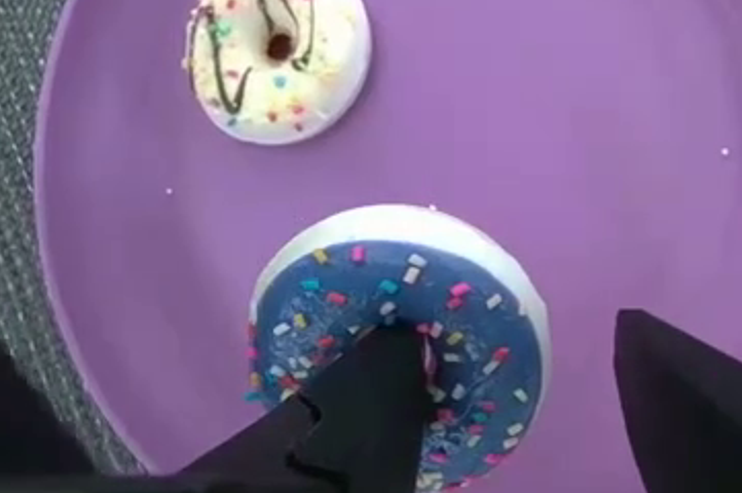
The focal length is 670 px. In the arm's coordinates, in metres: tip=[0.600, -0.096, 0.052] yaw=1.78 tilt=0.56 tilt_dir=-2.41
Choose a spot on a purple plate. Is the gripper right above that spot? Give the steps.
Purple plate: at (621, 101)
Spot straight below the gripper: (520, 333)
Error right in the picture: about 0.016 m
Error up in the picture: about 0.050 m
Picture right, in the arm's axes = (cos(yaw), sin(yaw)) = (cos(1.78), sin(1.78)) = (-0.208, 0.978)
Picture up, in the arm's axes = (-sin(yaw), cos(yaw)) = (-0.978, -0.208)
Move = error right * picture right + error up * picture up = 0.016 * (-0.208, 0.978) + 0.050 * (-0.978, -0.208) = (-0.052, 0.005) m
Goal = tip + move = (0.600, -0.096) + (-0.052, 0.005) = (0.548, -0.091) m
Length of the move = sqrt((-0.052)^2 + 0.005^2) = 0.052 m
Lined up (within 0.02 m)? 0.052 >= 0.02, so no
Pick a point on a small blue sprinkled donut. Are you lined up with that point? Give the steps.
Small blue sprinkled donut: at (393, 266)
Spot straight below the gripper: (520, 333)
Error right in the picture: about -0.011 m
Error up in the picture: about 0.010 m
Picture right, in the arm's axes = (cos(yaw), sin(yaw)) = (cos(1.78), sin(1.78)) = (-0.208, 0.978)
Picture up, in the arm's axes = (-sin(yaw), cos(yaw)) = (-0.978, -0.208)
Move = error right * picture right + error up * picture up = -0.011 * (-0.208, 0.978) + 0.010 * (-0.978, -0.208) = (-0.007, -0.013) m
Goal = tip + move = (0.600, -0.096) + (-0.007, -0.013) = (0.593, -0.109) m
Length of the move = sqrt((-0.007)^2 + (-0.013)^2) = 0.015 m
Lined up (within 0.02 m)? 0.015 < 0.02, so yes
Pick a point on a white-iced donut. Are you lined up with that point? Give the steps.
White-iced donut: at (278, 33)
Spot straight below the gripper: (520, 333)
Error right in the picture: about -0.064 m
Error up in the picture: about 0.069 m
Picture right, in the arm's axes = (cos(yaw), sin(yaw)) = (cos(1.78), sin(1.78)) = (-0.208, 0.978)
Picture up, in the arm's axes = (-sin(yaw), cos(yaw)) = (-0.978, -0.208)
Move = error right * picture right + error up * picture up = -0.064 * (-0.208, 0.978) + 0.069 * (-0.978, -0.208) = (-0.054, -0.077) m
Goal = tip + move = (0.600, -0.096) + (-0.054, -0.077) = (0.546, -0.173) m
Length of the move = sqrt((-0.054)^2 + (-0.077)^2) = 0.094 m
Lined up (within 0.02 m)? 0.094 >= 0.02, so no
